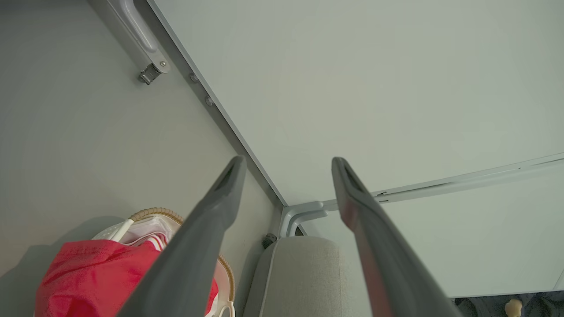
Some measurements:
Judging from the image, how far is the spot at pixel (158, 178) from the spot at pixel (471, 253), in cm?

133cm

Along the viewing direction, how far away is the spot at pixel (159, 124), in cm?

58cm

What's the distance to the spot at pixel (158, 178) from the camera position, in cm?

53cm

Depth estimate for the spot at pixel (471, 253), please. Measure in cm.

96cm

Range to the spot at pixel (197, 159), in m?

0.67m

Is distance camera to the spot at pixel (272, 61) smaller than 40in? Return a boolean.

true

